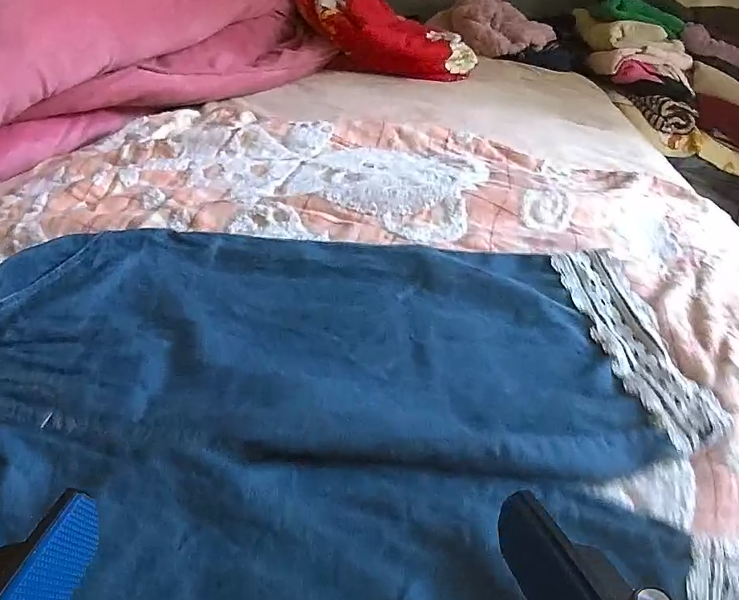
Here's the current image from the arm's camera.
**Tell me the distance from the camera to the rolled pink duvet at (0, 81). Use inches. Leave out the unit.**
15.2

**in the picture how much farther away point (343, 79) is than point (159, 398)
Use inches. Leave out the unit.**
27.7

**Which is nearer in depth, point (18, 357) or point (66, 224)?**
point (18, 357)

**Let me know the depth of point (202, 289). Use inches. Leave out the unit.**
12.3

**How far is point (651, 48) from the rolled pink duvet at (0, 81) in inches? Leave out the unit.**
67.2

**Work out how far point (651, 48) is from the camera's viewpoint. Use inches. Leave out the unit.**
50.2

